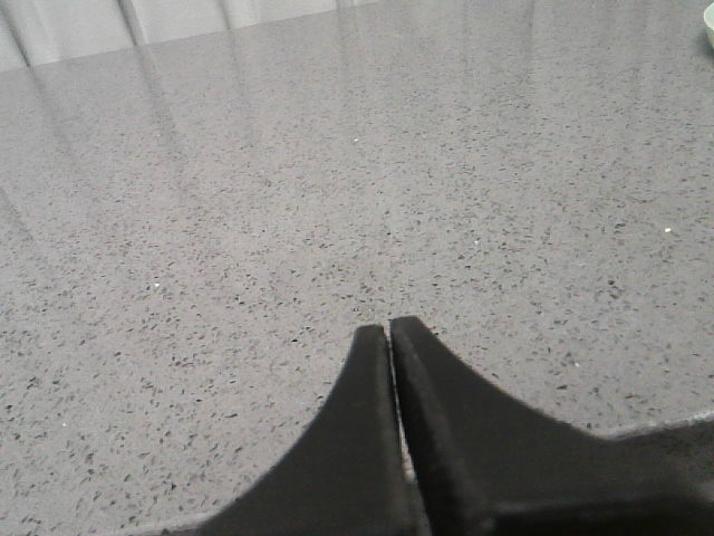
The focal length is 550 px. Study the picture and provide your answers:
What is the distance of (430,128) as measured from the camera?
356 mm

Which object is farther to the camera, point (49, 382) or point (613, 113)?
point (613, 113)

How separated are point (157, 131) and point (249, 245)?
7.76 inches

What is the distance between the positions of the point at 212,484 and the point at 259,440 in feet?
0.06

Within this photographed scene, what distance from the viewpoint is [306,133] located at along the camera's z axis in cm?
37.9

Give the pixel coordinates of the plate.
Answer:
[711, 16]

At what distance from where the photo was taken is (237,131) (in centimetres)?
40.1

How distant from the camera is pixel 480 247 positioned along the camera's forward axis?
0.25 m

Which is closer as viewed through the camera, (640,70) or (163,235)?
(163,235)

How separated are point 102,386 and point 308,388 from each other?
81 mm

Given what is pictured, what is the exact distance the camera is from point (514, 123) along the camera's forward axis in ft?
1.13

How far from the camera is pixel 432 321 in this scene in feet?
0.70

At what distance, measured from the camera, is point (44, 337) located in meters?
0.24

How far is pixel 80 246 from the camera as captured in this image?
0.30m

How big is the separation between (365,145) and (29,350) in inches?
8.46

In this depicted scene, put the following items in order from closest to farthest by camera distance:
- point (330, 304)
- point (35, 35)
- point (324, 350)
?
1. point (324, 350)
2. point (330, 304)
3. point (35, 35)

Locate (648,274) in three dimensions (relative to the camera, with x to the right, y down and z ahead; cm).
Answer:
(11.9, 1.2, 21.8)

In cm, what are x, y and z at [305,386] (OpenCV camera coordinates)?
(-1.4, 5.1, 19.7)
